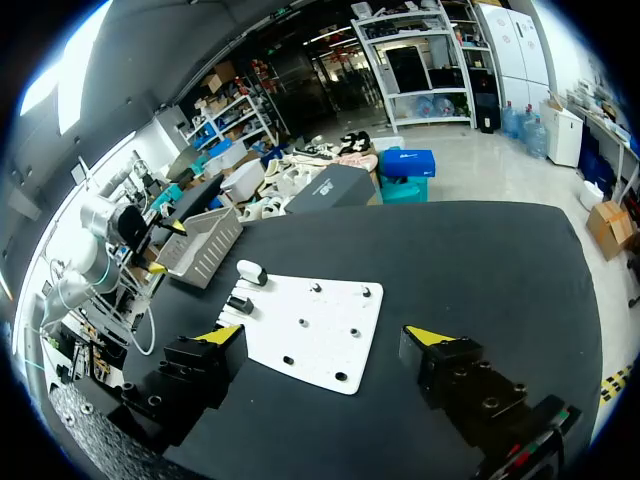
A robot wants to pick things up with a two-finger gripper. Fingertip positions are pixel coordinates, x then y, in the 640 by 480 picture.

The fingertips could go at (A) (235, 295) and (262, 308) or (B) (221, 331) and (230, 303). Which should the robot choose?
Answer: A

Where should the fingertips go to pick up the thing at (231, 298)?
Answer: [[237, 323], [249, 293]]

